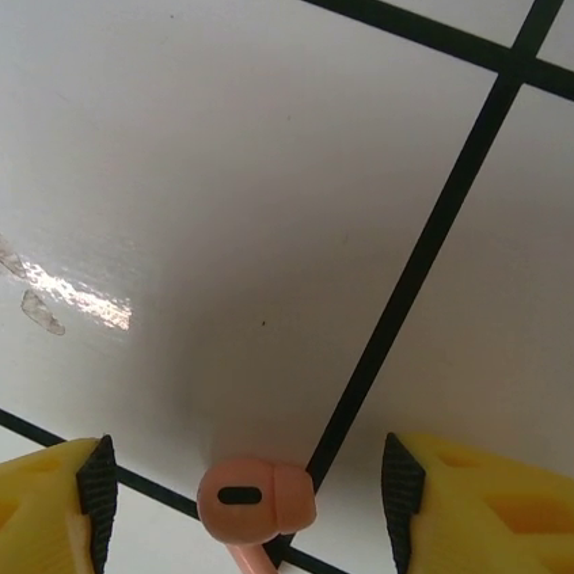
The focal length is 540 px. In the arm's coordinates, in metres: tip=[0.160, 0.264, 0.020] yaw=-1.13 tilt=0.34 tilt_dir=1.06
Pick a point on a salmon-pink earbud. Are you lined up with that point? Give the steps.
Salmon-pink earbud: pixel (258, 493)
Spot straight below the gripper: (259, 432)
Offset right in the image ≈ 0.001 m
Offset up in the image ≈ -0.007 m
Image right, in the arm's axes = (cos(yaw), sin(yaw)) = (cos(-1.13), sin(-1.13)) = (0.427, -0.904)
Image up, in the arm's axes = (-sin(yaw), cos(yaw)) = (0.904, 0.427)
Move = offset right × image right + offset up × image up = 0.001 × (0.427, -0.904) + (-0.007) × (0.904, 0.427) = (-0.006, -0.004) m
Target = tip + move = (0.160, 0.264) + (-0.006, -0.004) = (0.154, 0.260) m
Distance to move = √((-0.006)² + (-0.004)²) = 0.007 m
Lined up (within 0.02 m)? 0.007 < 0.02, so yes
